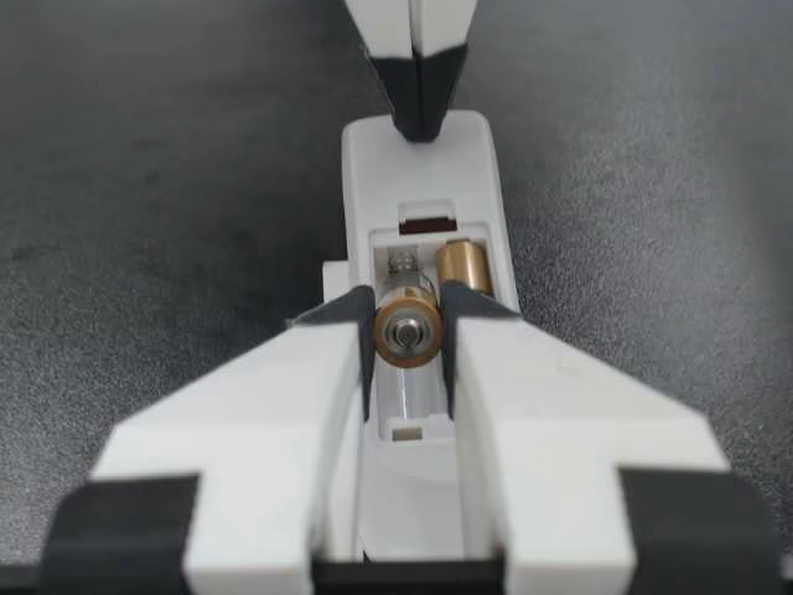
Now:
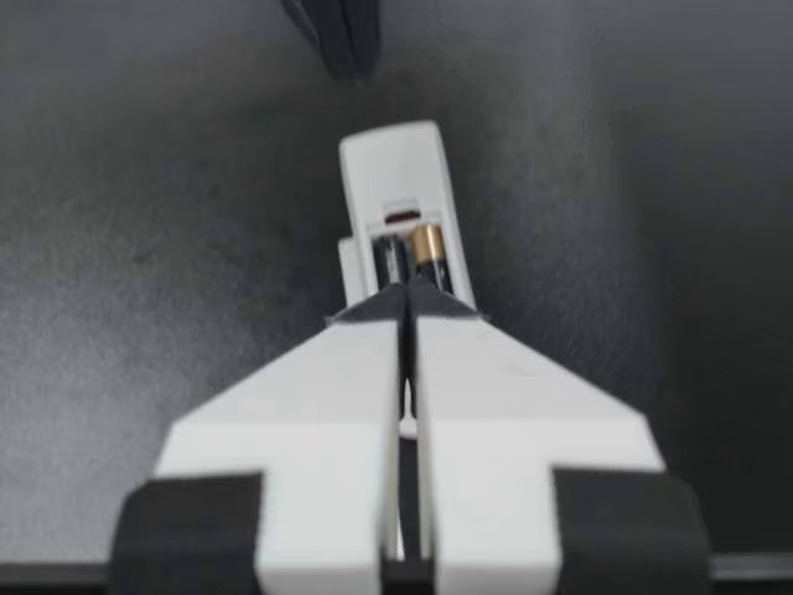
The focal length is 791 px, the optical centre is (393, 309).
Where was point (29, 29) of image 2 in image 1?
out of view
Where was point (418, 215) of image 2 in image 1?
[452, 224]
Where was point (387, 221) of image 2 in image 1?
[403, 229]
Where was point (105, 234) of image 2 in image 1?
out of view
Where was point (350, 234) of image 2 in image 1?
[341, 254]
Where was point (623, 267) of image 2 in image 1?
[756, 347]
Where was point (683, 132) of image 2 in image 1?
out of view
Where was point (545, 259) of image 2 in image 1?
[635, 322]
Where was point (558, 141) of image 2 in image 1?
[657, 163]
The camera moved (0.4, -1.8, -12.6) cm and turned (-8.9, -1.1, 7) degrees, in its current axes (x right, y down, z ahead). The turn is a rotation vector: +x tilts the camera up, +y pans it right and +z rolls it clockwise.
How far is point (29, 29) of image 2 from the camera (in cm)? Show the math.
Same point in image 1: out of view, so can't triangulate
Estimated depth ≈ 42.5 cm
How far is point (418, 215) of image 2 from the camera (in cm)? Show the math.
Same point in image 1: (452, 224)
Lens distortion: small
Without the rotation = (452, 224) rotated by (8.9, 1.1, -7) degrees = (450, 89)
Parallax in y = 89 - 215 = -126 px
Pixels from centre = 89 - 309 = -220 px
Depth = (focal length · move down - pixels from centre · move ahead) / parallax = (791 · (-1.8) - (-220) · (-12.6)) / (-126) = (-1423.8 - 2772) / (-126) = -4195.8 / (-126) = 33.3 cm
